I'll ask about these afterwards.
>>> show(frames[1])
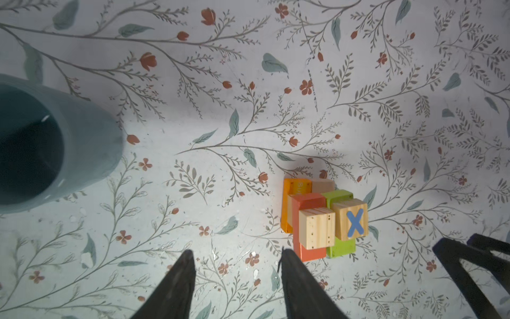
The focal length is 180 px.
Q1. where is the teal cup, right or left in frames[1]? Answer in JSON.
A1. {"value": "left"}

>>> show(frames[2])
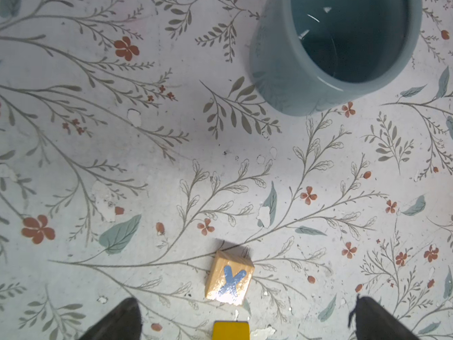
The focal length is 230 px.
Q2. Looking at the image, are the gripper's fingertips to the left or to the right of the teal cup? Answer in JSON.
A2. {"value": "left"}

